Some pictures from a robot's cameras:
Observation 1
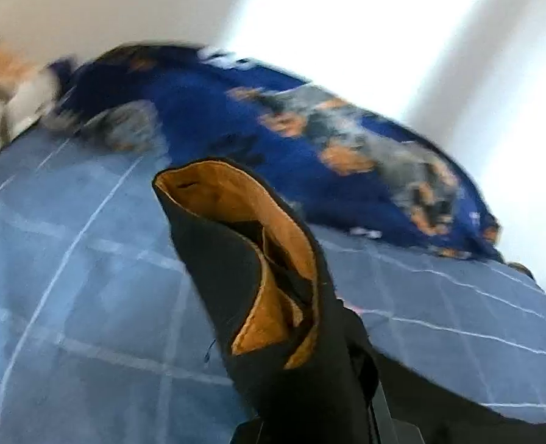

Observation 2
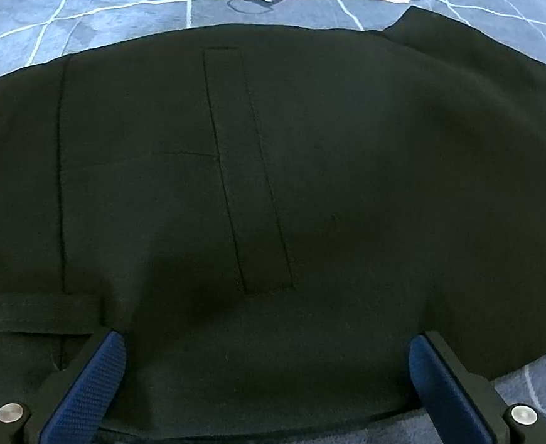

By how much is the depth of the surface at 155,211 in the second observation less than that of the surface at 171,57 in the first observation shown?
0.425 m

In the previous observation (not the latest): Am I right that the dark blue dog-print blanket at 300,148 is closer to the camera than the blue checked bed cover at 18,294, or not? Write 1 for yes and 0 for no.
0

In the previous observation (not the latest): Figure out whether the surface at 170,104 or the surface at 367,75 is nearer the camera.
the surface at 170,104

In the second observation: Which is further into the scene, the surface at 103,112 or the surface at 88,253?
the surface at 103,112

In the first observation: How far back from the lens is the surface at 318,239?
around 0.518 m

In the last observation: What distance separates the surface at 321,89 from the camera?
around 0.168 m

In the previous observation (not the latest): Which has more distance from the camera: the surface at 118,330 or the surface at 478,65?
the surface at 478,65

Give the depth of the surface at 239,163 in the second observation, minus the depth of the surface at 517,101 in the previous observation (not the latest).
-0.518 m

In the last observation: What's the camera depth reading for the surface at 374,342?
around 0.124 m

